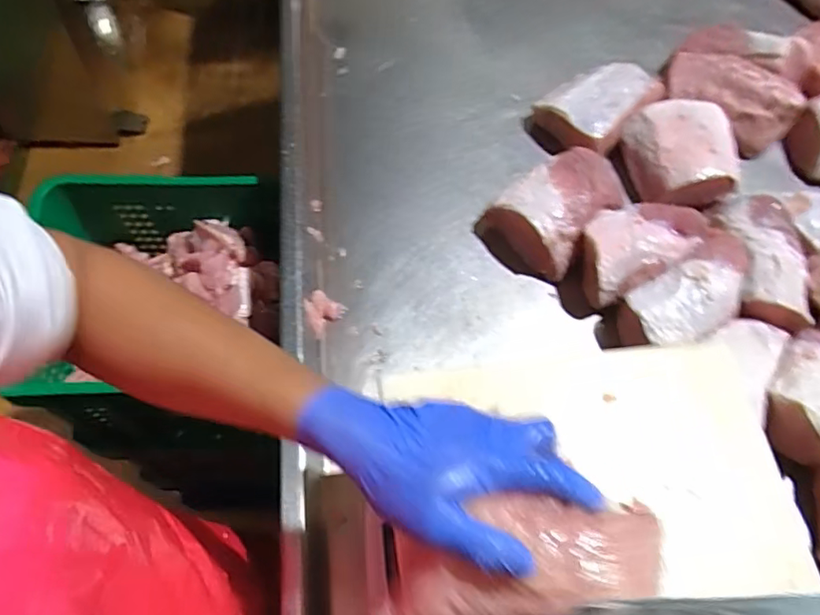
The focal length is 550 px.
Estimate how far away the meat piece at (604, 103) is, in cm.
79.4
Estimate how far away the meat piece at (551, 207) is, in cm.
70.3
